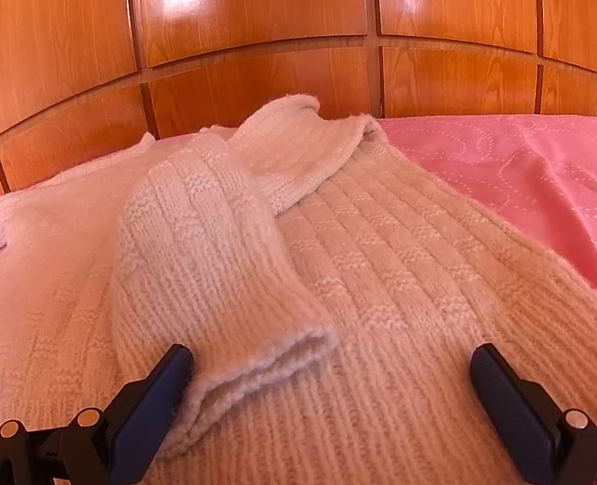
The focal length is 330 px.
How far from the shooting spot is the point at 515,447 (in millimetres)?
60

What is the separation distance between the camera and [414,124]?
1.307ft

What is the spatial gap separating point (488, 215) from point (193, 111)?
47.9 centimetres

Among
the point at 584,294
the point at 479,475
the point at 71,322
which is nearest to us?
the point at 479,475

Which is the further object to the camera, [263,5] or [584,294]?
[263,5]

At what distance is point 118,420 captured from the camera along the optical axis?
0.064m

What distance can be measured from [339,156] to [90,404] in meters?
0.239

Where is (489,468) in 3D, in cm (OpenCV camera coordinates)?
(5.0, 6.0, 6.2)

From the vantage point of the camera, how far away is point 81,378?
0.338ft

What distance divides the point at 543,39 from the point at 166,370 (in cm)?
77.7

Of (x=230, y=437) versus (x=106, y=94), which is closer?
(x=230, y=437)

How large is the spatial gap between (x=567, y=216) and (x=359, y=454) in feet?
0.624

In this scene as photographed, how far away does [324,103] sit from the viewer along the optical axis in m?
0.510

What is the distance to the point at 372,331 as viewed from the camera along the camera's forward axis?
110 millimetres

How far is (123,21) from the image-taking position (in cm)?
39.1

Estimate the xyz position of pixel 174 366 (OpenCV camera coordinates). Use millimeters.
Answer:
(-38, 37, 91)

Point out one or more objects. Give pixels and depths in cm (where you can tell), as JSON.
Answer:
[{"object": "pink bedspread", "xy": [575, 198]}, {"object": "cream knitted sweater", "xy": [386, 306], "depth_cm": 11.9}]

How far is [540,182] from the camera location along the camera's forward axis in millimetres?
213
